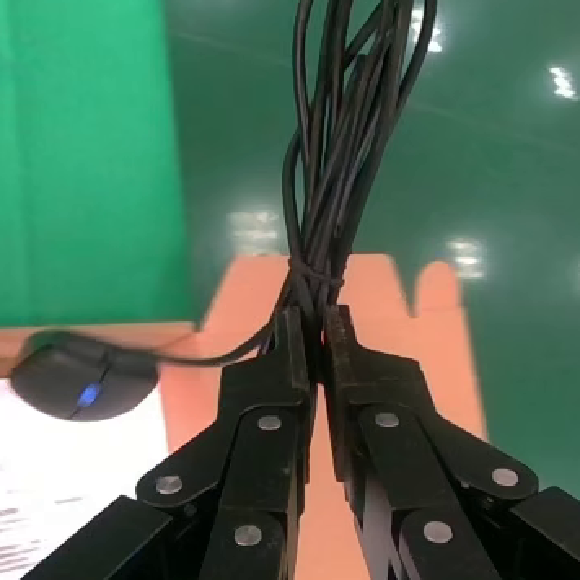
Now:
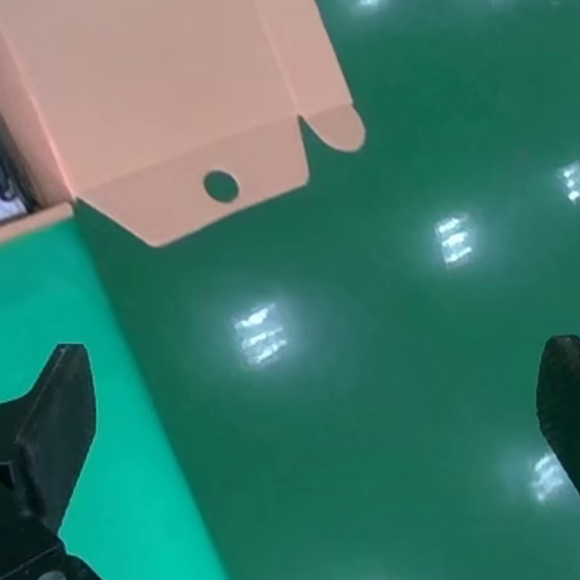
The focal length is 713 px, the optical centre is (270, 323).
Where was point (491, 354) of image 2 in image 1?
out of view
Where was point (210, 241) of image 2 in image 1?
out of view
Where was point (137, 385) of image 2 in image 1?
out of view
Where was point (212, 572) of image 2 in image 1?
out of view
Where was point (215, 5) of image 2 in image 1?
hidden
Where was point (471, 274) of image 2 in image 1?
out of view
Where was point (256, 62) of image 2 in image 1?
hidden
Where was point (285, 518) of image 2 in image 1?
out of view
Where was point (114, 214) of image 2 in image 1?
out of view
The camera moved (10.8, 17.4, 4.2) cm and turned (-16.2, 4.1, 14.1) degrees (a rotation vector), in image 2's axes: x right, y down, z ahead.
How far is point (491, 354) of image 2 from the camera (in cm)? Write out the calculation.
Match in image 1: out of view, so can't triangulate
Estimated depth: about 68.2 cm
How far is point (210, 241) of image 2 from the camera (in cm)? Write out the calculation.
Match in image 1: out of view, so can't triangulate
Estimated depth: about 50.0 cm
